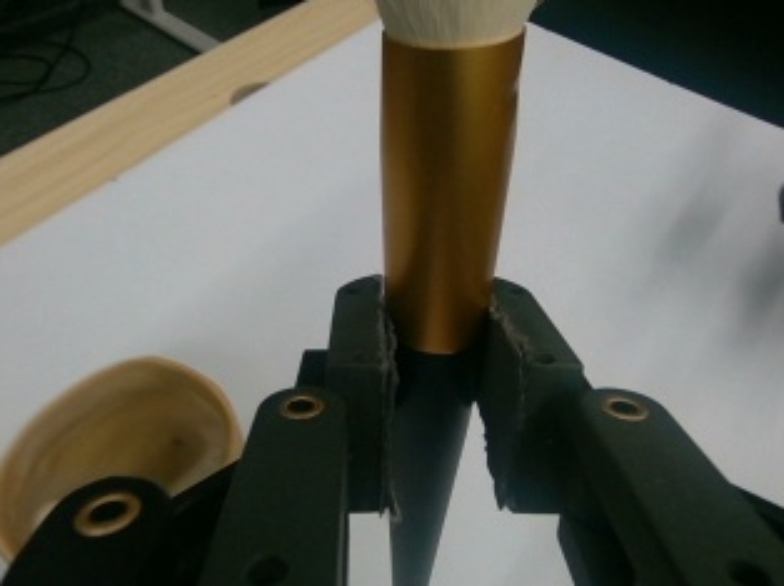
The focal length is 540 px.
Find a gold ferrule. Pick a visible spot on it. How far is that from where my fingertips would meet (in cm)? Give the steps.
Where the fingertips would meet: at (428, 323), depth ≈ 11.4 cm
Gold ferrule: at (450, 88), depth ≈ 6.8 cm
Ahead = object depth − fingertip depth = 6.8 − 11.4 = -4.6 cm
Right of the fingertips ≈ -0.1 cm
Down from the fingertips ≈ -3.2 cm
Total distance = √(ahead² + right² + down²) = √((-4.6)² + (-0.1)² + (-3.2)²) = 5.6 cm
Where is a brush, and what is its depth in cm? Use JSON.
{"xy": [453, 36], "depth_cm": 6.5}
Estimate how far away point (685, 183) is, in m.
0.41
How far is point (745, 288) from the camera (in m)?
0.36
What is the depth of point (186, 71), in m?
0.46
